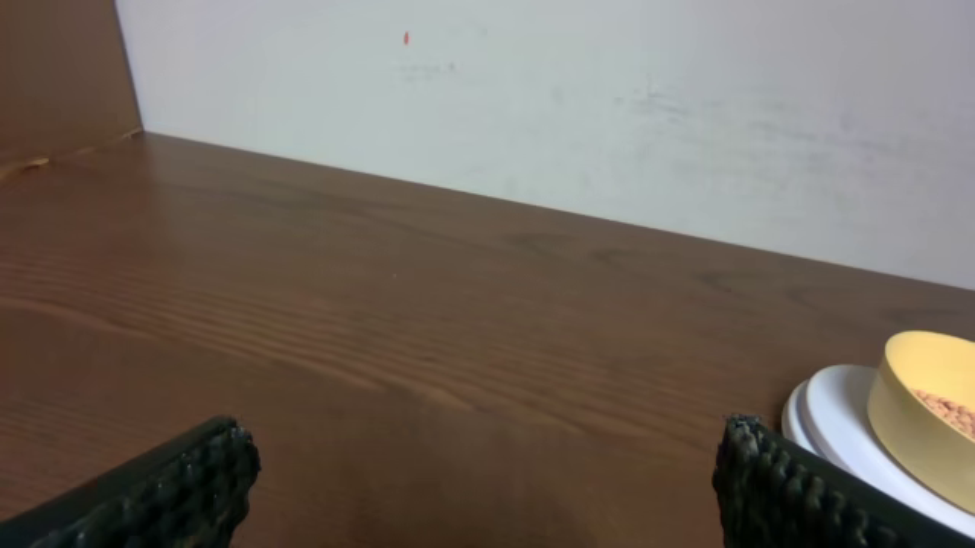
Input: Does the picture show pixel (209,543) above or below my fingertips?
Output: below
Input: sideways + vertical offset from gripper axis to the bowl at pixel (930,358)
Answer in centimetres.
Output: right: 28.4 and down: 11.5
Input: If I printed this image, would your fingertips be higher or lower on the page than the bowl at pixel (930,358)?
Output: lower
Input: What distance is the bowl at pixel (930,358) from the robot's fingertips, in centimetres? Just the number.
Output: 36.1
